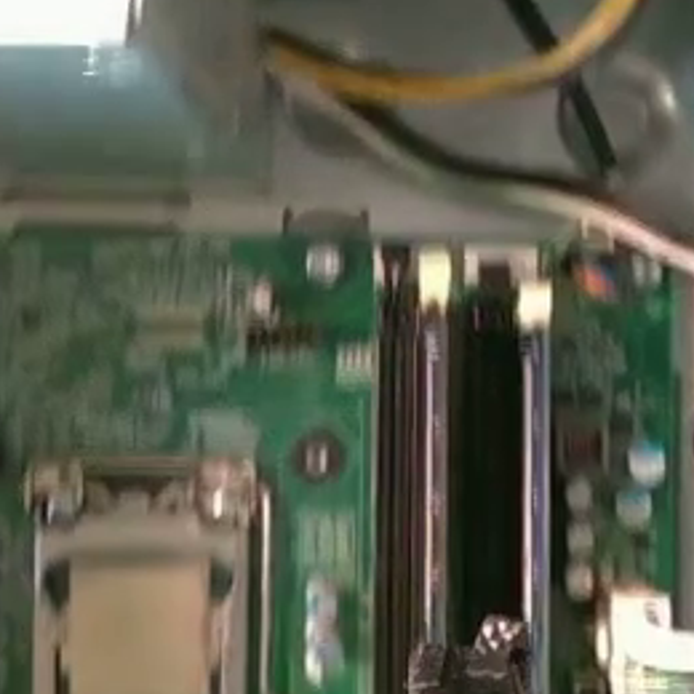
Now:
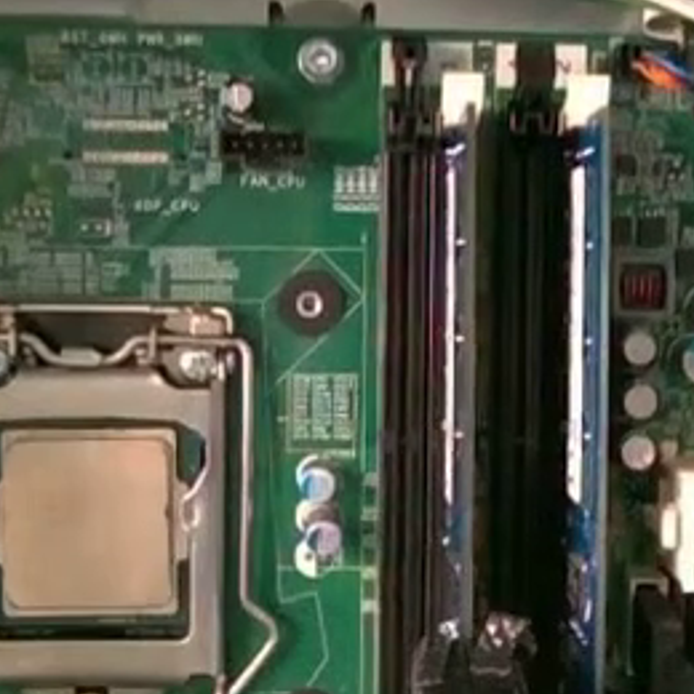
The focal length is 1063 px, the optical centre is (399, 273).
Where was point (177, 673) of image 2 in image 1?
out of view
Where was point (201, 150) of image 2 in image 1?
[230, 335]
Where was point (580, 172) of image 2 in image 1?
[529, 359]
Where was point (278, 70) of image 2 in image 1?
[292, 271]
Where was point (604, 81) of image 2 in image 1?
[547, 291]
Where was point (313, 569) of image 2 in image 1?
[319, 673]
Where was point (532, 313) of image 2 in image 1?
[493, 467]
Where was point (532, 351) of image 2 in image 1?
[494, 497]
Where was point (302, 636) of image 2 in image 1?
out of view
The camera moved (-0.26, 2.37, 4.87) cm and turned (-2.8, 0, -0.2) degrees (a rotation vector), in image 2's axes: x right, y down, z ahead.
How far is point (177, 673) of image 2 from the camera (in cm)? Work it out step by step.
In image 1: out of view, so can't triangulate
Depth: about 18.4 cm
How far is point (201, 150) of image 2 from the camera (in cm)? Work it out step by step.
In image 1: (230, 335)
Lens distortion: small
With the camera's turn undone = (230, 335) rotated by (2.8, 0, 0.2) degrees = (230, 282)
Parallax in y = 282 - 150 = 132 px
Pixels from centre = 282 - 273 = 9 px
Depth = (focal length * move down - pixels from centre * move ahead) / parallax = (1063 * 2.37 - 9 * 4.87) / 132 = (2519.31 - 43.83) / 132 = 2475.48 / 132 = 18.8 cm
